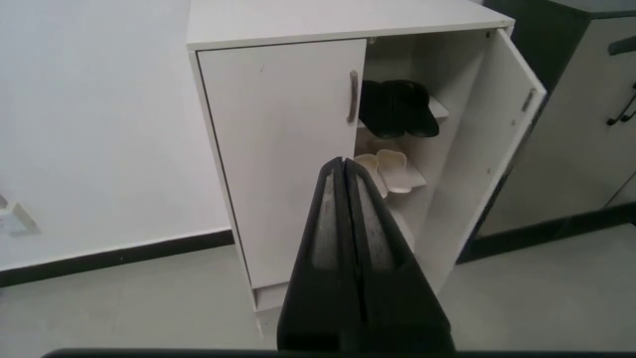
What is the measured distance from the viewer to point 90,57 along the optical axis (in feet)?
2.39

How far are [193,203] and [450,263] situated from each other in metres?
0.83

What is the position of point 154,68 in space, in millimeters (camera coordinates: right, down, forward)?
(-390, -276, 773)

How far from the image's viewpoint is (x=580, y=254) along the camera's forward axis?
1289 mm

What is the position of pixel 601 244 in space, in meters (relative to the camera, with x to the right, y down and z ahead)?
(1.178, 0.252, 1.331)

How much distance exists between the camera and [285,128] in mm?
611

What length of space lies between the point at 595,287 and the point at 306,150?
125.5 cm

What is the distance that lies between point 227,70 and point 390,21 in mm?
288

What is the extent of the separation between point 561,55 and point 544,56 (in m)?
0.04

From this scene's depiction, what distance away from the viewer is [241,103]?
55.1cm

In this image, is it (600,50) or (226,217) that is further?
(226,217)

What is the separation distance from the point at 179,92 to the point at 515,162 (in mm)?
902

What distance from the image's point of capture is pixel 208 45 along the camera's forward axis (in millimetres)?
471

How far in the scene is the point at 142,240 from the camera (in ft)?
3.69

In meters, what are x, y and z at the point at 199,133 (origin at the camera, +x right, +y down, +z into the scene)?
(-0.333, -0.140, 0.913)

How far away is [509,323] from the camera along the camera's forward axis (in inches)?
42.43

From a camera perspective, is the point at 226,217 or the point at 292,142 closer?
the point at 292,142

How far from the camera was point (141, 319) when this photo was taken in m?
1.04

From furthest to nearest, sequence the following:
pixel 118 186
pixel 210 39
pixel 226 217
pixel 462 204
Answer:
pixel 226 217 → pixel 118 186 → pixel 462 204 → pixel 210 39

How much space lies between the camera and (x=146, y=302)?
108.0 centimetres

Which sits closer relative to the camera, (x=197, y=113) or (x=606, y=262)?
(x=197, y=113)

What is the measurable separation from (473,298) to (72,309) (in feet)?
4.45

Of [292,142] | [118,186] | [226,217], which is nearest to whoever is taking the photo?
[292,142]
